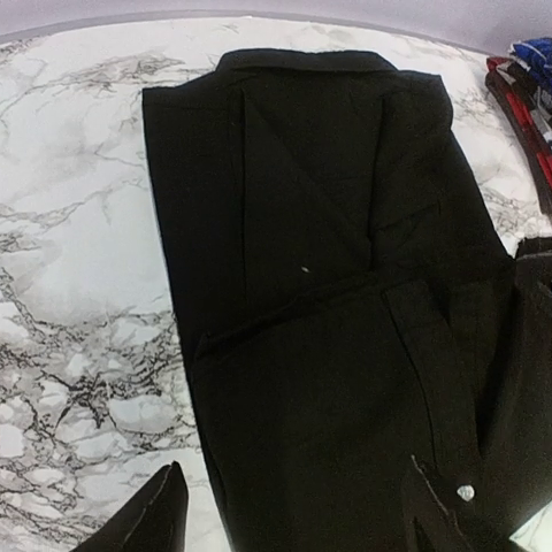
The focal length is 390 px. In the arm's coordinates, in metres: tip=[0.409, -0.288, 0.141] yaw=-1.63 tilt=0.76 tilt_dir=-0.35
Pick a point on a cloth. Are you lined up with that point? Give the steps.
Cloth: pixel (357, 336)
Going straight down, the gripper lands at: (241, 438)
Error right in the picture ≈ 0.071 m
Error up in the picture ≈ 0.059 m
Picture right, in the arm's axes = (cos(yaw), sin(yaw)) = (cos(-1.63), sin(-1.63)) = (-0.059, -0.998)
Picture up, in the arm's axes = (-sin(yaw), cos(yaw)) = (0.998, -0.059)
Move = error right × picture right + error up × picture up = 0.071 × (-0.059, -0.998) + 0.059 × (0.998, -0.059) = (0.055, -0.074) m
New position = tip + move = (0.409, -0.288) + (0.055, -0.074) = (0.464, -0.362) m
Length of the move = √(0.055² + (-0.074)²) = 0.092 m
Lined up (within 0.02 m)? 0.092 ≥ 0.02, so no
